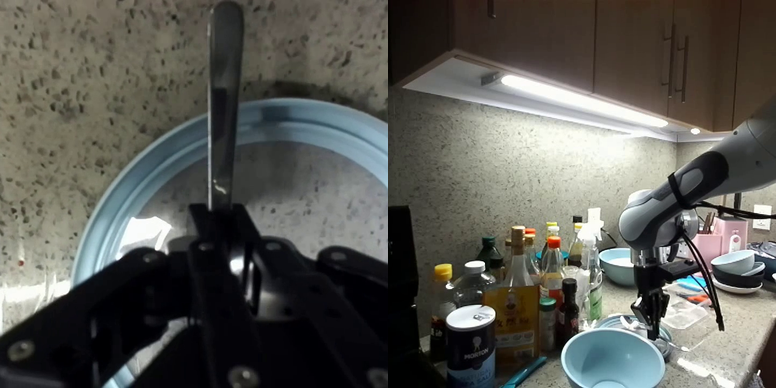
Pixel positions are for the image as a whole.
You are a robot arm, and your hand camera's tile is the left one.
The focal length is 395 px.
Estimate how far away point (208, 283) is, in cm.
10.2
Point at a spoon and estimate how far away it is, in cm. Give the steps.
Pixel: (225, 97)
Opposite edges: (208, 105), (238, 105)
Span in pixels = 238 - 208 = 30 px
Physical span ≈ 1.1 cm
Depth = focal length × physical span / span in pixels = 395 × 1.1 / 30 = 14.5 cm
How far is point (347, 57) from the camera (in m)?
0.175
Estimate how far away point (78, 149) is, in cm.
17.7
